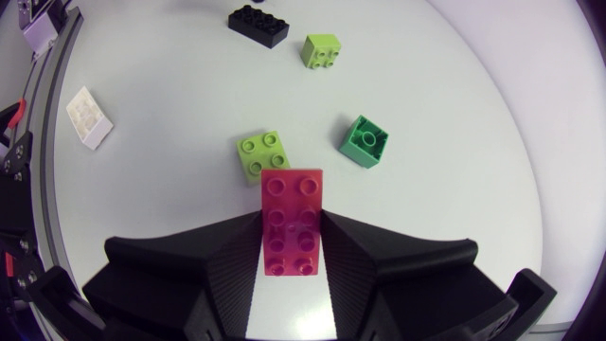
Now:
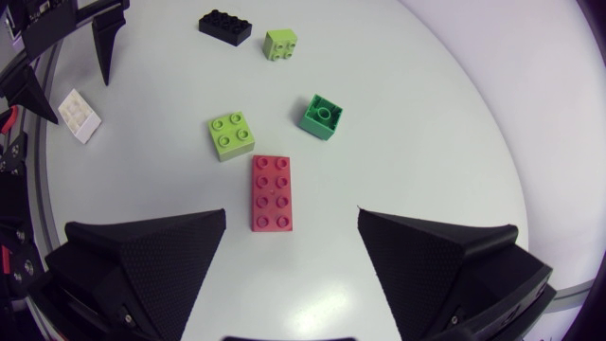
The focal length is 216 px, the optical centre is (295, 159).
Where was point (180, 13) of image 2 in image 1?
[207, 7]
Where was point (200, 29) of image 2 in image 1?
[229, 26]
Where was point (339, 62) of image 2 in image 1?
[382, 75]
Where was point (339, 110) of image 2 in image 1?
[385, 135]
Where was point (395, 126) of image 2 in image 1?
[436, 152]
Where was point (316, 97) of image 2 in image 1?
[361, 118]
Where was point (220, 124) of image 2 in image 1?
[250, 146]
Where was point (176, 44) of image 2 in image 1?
[201, 42]
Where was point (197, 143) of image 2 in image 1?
[221, 163]
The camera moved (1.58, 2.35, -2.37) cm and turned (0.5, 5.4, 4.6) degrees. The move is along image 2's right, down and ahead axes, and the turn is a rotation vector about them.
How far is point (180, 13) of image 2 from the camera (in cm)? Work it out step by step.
In image 1: (207, 7)
Lens distortion: too large to triangulate
Estimated depth ≈ 23.0 cm
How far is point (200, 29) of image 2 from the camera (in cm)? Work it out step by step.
In image 1: (229, 26)
Lens distortion: too large to triangulate
Estimated depth ≈ 22.2 cm
